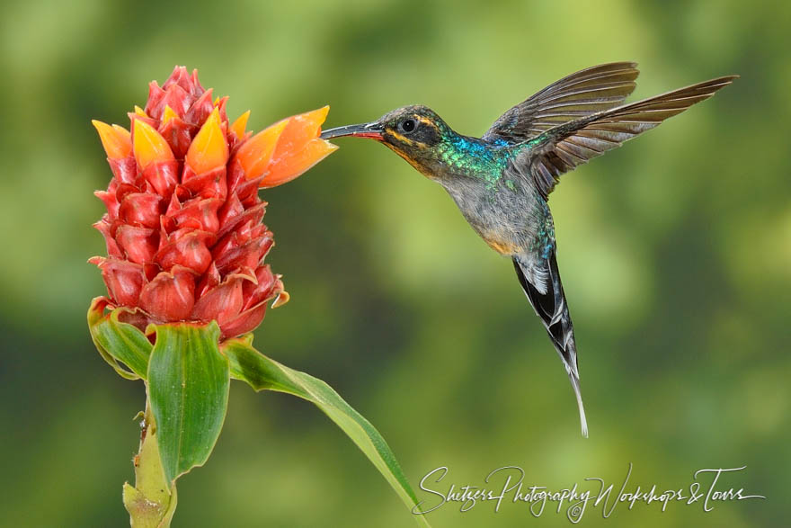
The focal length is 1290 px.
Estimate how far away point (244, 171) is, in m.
0.32
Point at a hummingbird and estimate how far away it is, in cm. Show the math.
Location: (529, 170)
Endpoints: (468, 220), (734, 76)
Span in the image = sqrt((734 - 468)**2 + (220 - 76)**2) = 302 px
Physical span ~ 9.5 cm
Distance from the camera = focal length * physical span / span in the image = 1290 * 9.5 / 302 = 40.6 cm
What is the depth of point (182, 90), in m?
0.32
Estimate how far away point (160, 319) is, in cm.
31.9
